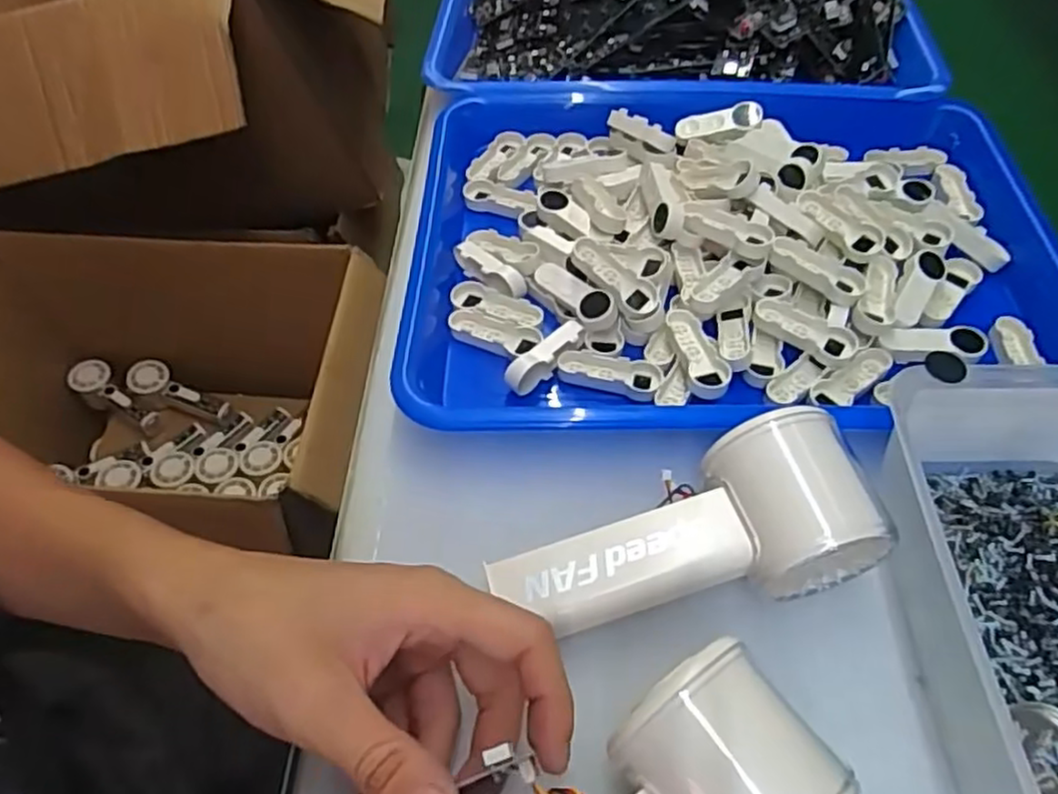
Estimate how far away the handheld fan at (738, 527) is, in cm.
27.2
